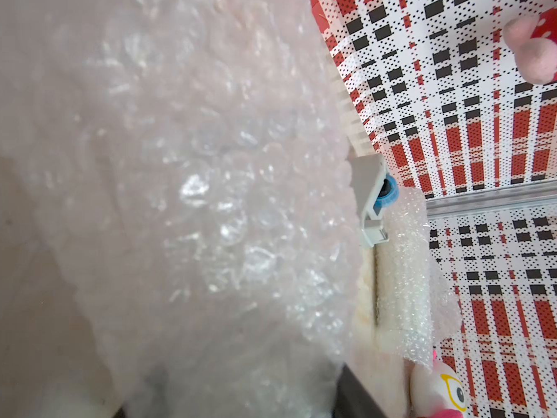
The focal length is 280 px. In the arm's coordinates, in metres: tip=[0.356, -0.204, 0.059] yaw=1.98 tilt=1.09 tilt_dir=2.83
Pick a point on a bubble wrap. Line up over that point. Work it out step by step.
Bubble wrap: at (418, 305)
Going straight down, the gripper lands at: (159, 357)
Gap right in the picture ≈ 0.383 m
Gap up in the picture ≈ 0.014 m
Picture right, in the arm's axes = (cos(yaw), sin(yaw)) = (cos(1.98), sin(1.98)) = (-0.398, 0.917)
Picture up, in the arm's axes = (-sin(yaw), cos(yaw)) = (-0.917, -0.398)
Move = gap right × picture right + gap up × picture up = 0.383 × (-0.398, 0.917) + 0.014 × (-0.917, -0.398) = (-0.165, 0.346) m
New position = tip + move = (0.356, -0.204) + (-0.165, 0.346) = (0.191, 0.142) m
Distance to move = √((-0.165)² + 0.346²) = 0.383 m
Lined up to begin with (within 0.02 m)? 0.383 ≥ 0.02, so no
